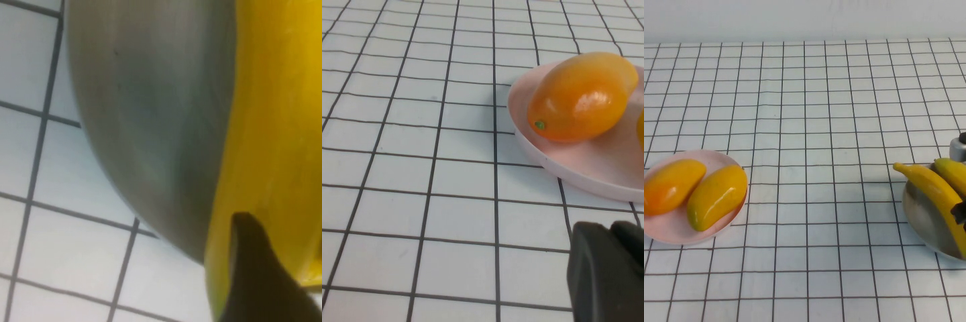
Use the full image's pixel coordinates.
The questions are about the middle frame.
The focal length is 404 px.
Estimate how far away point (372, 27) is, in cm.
49.2
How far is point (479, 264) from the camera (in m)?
0.25
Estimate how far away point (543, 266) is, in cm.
24.9
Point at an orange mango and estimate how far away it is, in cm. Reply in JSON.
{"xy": [584, 98], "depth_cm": 29.4}
